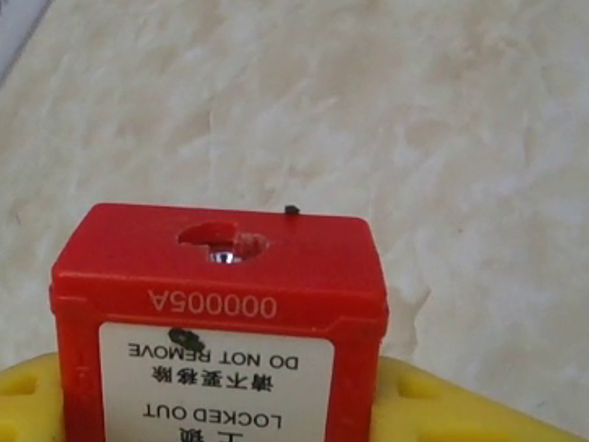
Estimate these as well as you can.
Seen from the camera, the surface at (x=397, y=436) lies at a depth of 2.9 in.
Seen from the camera, the surface at (x=571, y=400) lies at a depth of 11.1 in.
The vector from the surface at (x=215, y=140) to the red padlock at (x=218, y=385) has a length of 14.1 in.
